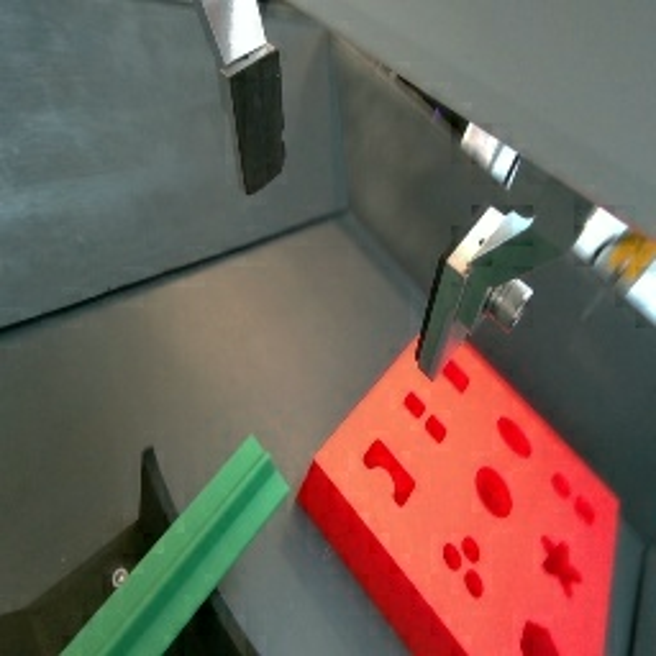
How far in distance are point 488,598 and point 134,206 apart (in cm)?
40.3

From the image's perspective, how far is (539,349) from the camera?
48.9 centimetres

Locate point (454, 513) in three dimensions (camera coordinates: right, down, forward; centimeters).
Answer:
(10.8, 11.3, 32.2)

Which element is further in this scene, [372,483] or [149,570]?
[372,483]

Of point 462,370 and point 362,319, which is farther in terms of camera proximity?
point 362,319

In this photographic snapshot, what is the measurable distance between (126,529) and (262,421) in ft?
0.424

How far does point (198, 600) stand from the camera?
0.668 feet

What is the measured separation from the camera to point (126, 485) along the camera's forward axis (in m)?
0.296

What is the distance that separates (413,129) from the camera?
0.548 metres

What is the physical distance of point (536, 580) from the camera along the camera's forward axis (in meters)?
0.315

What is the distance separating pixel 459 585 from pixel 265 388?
0.682 feet

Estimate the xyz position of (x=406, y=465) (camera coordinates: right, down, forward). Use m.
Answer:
(0.071, 0.086, 0.332)

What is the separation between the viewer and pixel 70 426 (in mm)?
304

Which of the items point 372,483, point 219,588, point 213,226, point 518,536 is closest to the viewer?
point 219,588

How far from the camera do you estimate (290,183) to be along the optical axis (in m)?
0.537

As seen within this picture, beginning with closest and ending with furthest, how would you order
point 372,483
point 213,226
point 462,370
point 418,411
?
point 372,483
point 418,411
point 462,370
point 213,226

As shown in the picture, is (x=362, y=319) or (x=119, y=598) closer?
(x=119, y=598)

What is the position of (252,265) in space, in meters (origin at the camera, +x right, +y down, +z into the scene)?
(-0.081, -0.056, 0.475)

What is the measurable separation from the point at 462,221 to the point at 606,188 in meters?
0.500

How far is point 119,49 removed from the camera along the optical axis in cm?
38.7

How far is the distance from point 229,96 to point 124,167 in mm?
298

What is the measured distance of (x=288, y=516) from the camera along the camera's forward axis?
0.327 meters

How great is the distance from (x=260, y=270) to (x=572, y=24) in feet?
1.436
